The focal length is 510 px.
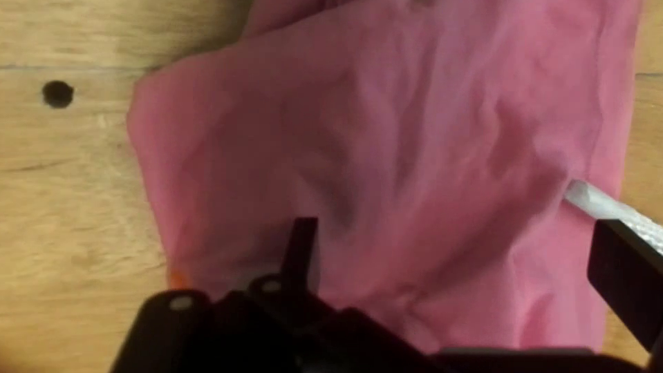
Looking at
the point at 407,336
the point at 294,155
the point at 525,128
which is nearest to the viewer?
the point at 294,155

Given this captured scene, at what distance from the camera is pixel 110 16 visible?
0.172 meters

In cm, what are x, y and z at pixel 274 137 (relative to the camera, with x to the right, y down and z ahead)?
(-1.8, -1.6, 16.2)

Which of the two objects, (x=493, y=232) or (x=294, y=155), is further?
(x=493, y=232)

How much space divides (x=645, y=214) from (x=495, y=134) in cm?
9.1

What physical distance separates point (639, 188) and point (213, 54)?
19.5 centimetres

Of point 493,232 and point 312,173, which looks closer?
point 312,173

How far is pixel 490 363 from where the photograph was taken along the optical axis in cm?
9.3

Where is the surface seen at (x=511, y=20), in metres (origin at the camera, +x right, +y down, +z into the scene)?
(0.068, -0.063, 0.185)

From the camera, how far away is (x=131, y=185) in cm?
18.8

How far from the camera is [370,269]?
7.23 inches

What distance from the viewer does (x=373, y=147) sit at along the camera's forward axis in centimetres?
16.7

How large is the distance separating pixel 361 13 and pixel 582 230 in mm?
136

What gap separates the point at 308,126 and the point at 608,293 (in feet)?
0.338

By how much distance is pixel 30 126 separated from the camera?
0.178 metres

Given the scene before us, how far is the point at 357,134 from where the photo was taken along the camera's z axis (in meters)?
0.162

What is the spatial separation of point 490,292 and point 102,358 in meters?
0.149

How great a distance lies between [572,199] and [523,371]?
136mm

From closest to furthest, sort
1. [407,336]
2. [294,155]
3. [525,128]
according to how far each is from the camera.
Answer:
[294,155] → [407,336] → [525,128]

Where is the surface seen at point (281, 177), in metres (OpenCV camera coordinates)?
(-0.016, -0.003, 0.164)

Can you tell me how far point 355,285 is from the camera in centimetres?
18.2

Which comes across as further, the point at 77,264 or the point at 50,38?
the point at 77,264

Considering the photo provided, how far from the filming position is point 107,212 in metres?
0.189
